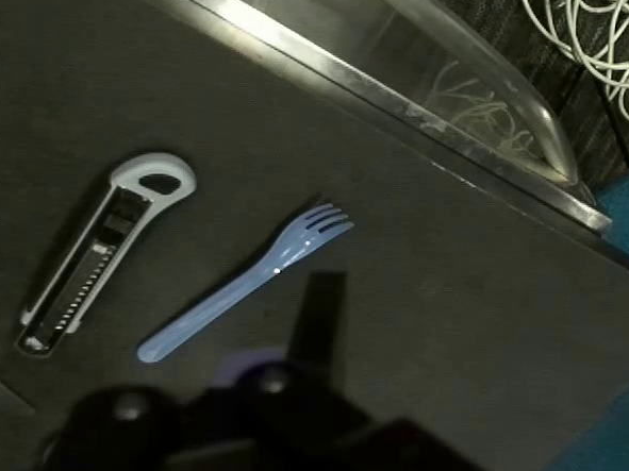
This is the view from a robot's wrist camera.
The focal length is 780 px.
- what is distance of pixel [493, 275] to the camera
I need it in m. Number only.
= 0.528
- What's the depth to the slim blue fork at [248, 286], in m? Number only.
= 0.496
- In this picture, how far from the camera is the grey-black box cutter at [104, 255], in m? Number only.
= 0.464
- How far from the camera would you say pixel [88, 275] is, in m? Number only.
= 0.472
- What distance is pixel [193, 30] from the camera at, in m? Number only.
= 0.414
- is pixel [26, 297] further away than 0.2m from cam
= Yes
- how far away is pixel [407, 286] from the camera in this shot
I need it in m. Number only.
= 0.524
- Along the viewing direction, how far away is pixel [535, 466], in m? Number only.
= 0.640
